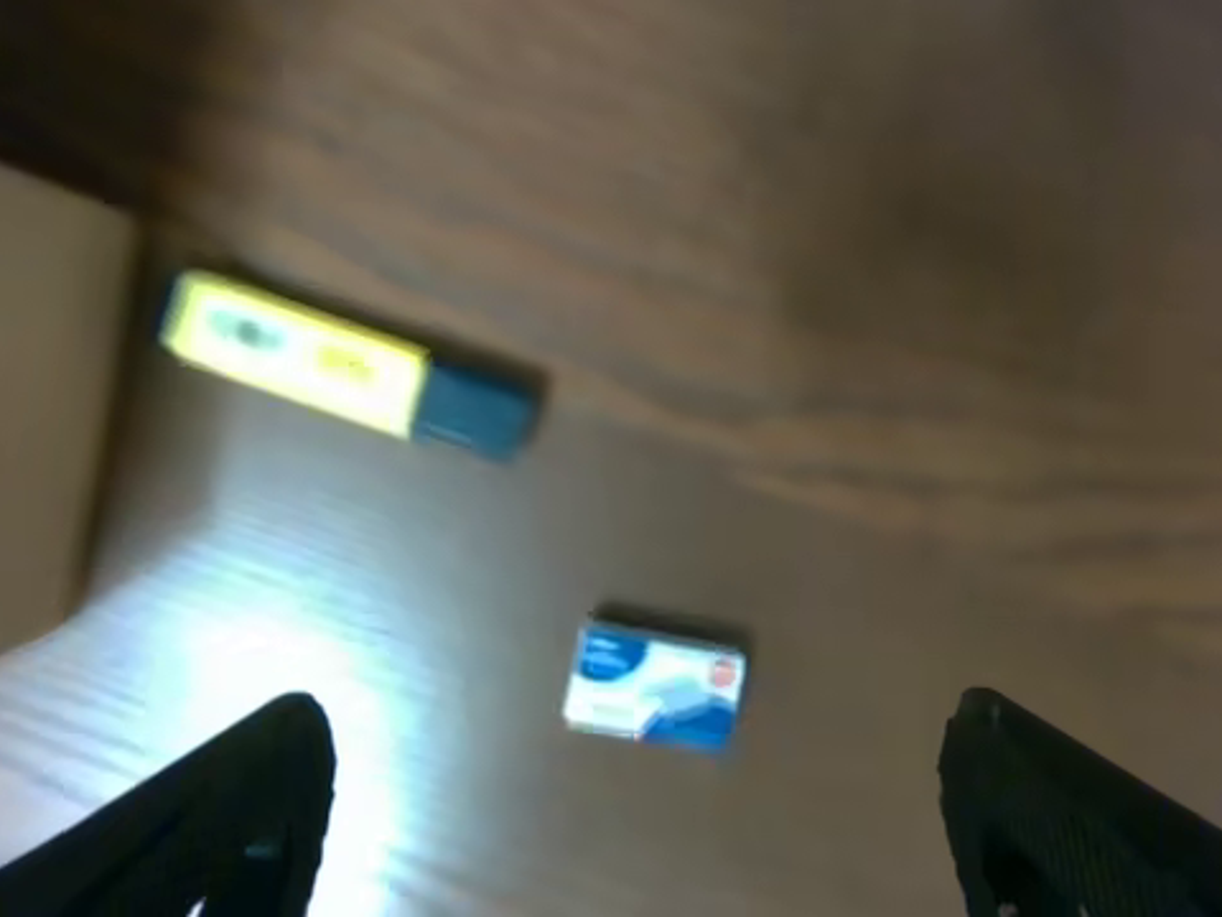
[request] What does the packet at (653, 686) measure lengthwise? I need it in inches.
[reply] Roughly 2.1 inches.
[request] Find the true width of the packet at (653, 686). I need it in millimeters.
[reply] Roughly 35 millimeters.
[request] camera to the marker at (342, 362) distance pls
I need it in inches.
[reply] Roughly 9.6 inches.
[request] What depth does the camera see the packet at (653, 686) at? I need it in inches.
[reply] Roughly 10.1 inches.
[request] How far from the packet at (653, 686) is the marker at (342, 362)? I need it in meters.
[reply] Roughly 0.136 meters.
